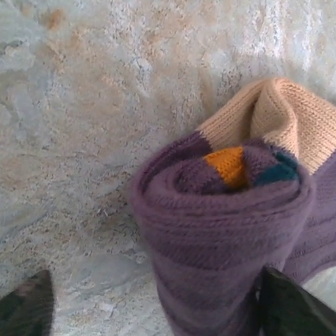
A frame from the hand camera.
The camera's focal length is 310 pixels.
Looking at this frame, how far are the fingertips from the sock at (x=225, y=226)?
The sock at (x=225, y=226) lies roughly 3.5 cm from the fingertips.
